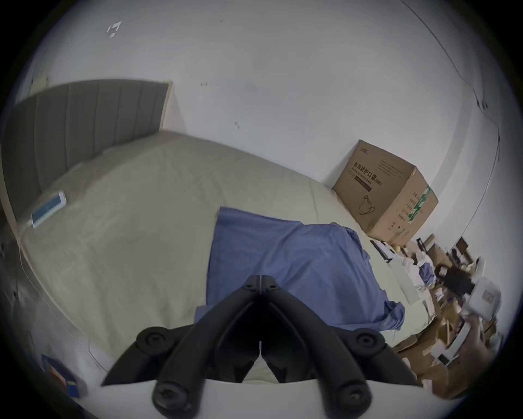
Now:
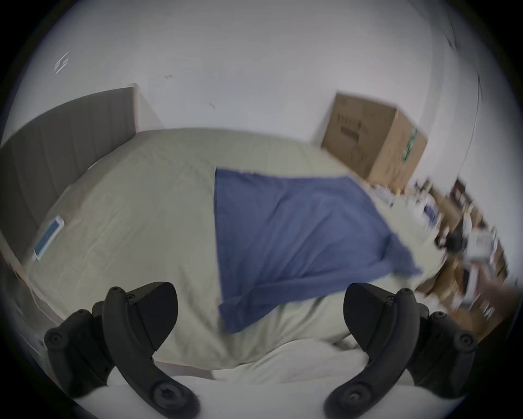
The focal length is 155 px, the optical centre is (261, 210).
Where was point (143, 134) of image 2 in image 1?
[165, 133]
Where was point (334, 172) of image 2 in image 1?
[338, 222]
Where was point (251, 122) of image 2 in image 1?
[270, 152]
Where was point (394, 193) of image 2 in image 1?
[393, 250]
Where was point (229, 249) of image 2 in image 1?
[215, 285]
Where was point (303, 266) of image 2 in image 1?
hidden
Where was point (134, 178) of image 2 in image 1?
[143, 180]
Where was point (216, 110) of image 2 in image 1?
[240, 131]
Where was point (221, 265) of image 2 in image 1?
[204, 299]
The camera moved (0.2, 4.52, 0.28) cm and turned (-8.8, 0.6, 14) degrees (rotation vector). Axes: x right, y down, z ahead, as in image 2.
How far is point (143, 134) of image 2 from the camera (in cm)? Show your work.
In image 1: (165, 133)
Lens distortion: too large to triangulate
Depth ≈ 78.6 cm
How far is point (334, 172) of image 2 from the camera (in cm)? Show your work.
In image 1: (338, 222)
Lens distortion: too large to triangulate
Depth ≈ 78.0 cm
